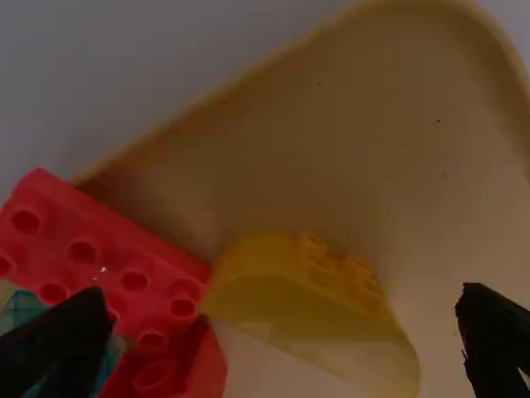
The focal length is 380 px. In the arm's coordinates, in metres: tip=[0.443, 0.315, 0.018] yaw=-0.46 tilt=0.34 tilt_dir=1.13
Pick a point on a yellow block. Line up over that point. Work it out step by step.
Yellow block: pixel (304, 296)
Spot straight below the gripper: (285, 298)
Offset right in the image ≈ 0.004 m
Offset up in the image ≈ 0.000 m
Image right, in the arm's axes = (cos(yaw), sin(yaw)) = (cos(-0.46), sin(-0.46)) = (0.896, -0.444)
Image up, in the arm's axes = (-sin(yaw), cos(yaw)) = (0.444, 0.896)
Move = offset right × image right + offset up × image up = 0.004 × (0.896, -0.444) + 0.000 × (0.444, 0.896) = (0.004, -0.002) m
Target = tip + move = (0.443, 0.315) + (0.004, -0.002) = (0.447, 0.313) m
Length of the move = √(0.004² + (-0.002)²) = 0.004 m
Lined up before the move (within 0.02 m)? 0.004 < 0.02, so yes
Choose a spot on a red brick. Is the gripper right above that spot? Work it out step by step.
Red brick: pixel (91, 249)
Spot straight below the gripper: (285, 298)
Offset right in the image ≈ -0.056 m
Offset up in the image ≈ 0.009 m
Image right, in the arm's axes = (cos(yaw), sin(yaw)) = (cos(-0.46), sin(-0.46)) = (0.896, -0.444)
Image up, in the arm's axes = (-sin(yaw), cos(yaw)) = (0.444, 0.896)
Move = offset right × image right + offset up × image up = -0.056 × (0.896, -0.444) + 0.009 × (0.444, 0.896) = (-0.046, 0.033) m
Target = tip + move = (0.443, 0.315) + (-0.046, 0.033) = (0.397, 0.348) m
Length of the move = √((-0.046)² + 0.033²) = 0.057 m
Lined up (within 0.02 m)? 0.057 ≥ 0.02, so no
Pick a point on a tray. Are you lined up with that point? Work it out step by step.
Tray: pixel (372, 127)
Spot straight below the gripper: (285, 298)
Offset right in the image ≈ 0.027 m
Offset up in the image ≈ 0.044 m
Image right, in the arm's axes = (cos(yaw), sin(yaw)) = (cos(-0.46), sin(-0.46)) = (0.896, -0.444)
Image up, in the arm's axes = (-sin(yaw), cos(yaw)) = (0.444, 0.896)
Move = offset right × image right + offset up × image up = 0.027 × (0.896, -0.444) + 0.044 × (0.444, 0.896) = (0.044, 0.027) m
Target = tip + move = (0.443, 0.315) + (0.044, 0.027) = (0.487, 0.342) m
Length of the move = √(0.044² + 0.027²) = 0.052 m
Lined up (within 0.02 m)? 0.052 ≥ 0.02, so no
